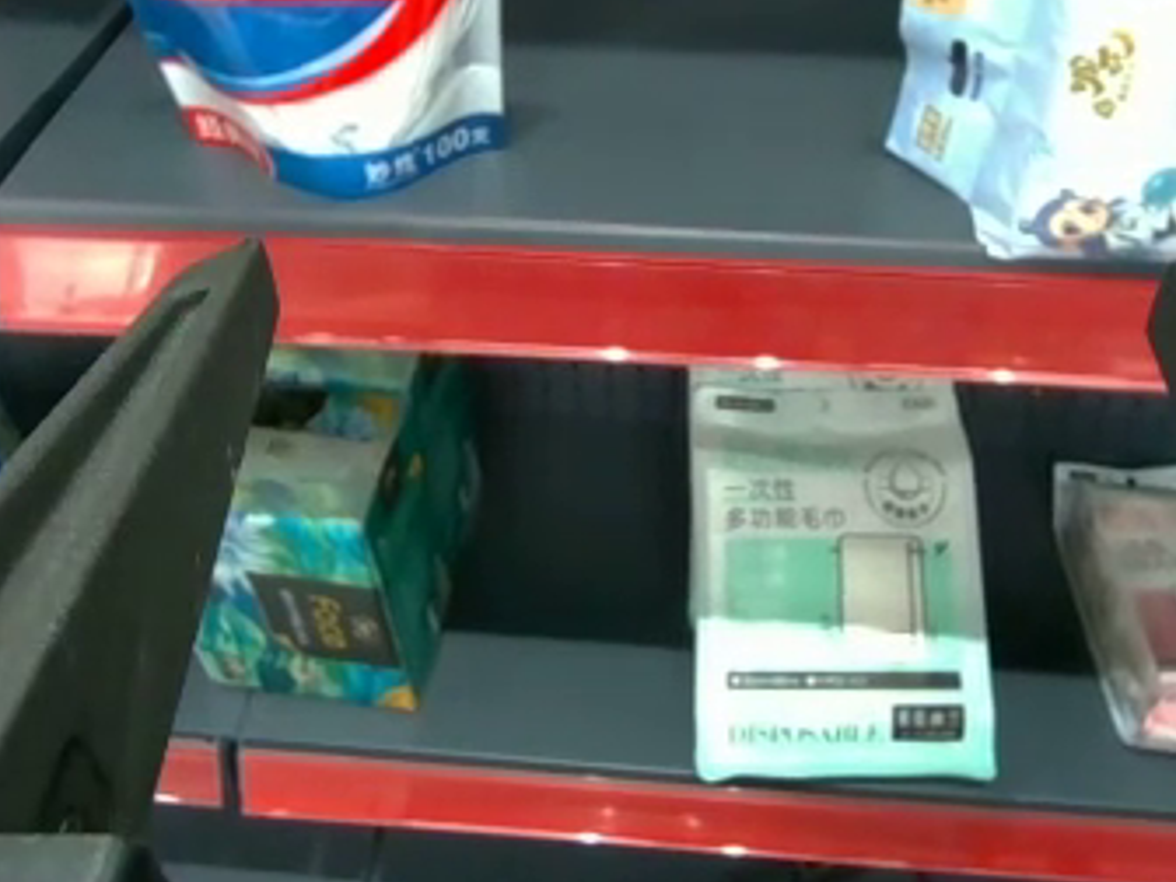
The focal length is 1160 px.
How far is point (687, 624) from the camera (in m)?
0.714
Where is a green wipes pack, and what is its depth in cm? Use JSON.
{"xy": [834, 509], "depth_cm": 67.1}
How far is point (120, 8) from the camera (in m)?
0.504
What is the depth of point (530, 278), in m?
0.391
